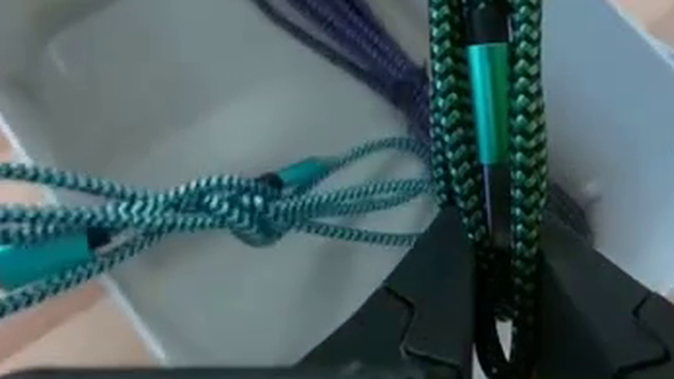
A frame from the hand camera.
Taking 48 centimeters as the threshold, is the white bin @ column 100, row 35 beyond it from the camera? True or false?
False.

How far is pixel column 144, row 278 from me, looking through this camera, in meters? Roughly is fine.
About 0.20 meters.

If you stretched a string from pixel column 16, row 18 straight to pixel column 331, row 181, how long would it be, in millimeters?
About 105 millimeters.

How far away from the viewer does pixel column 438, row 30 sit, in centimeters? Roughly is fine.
About 9 centimeters.

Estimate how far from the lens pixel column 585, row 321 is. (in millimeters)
About 65 millimeters.

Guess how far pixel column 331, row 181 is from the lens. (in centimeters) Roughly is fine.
About 21 centimeters.

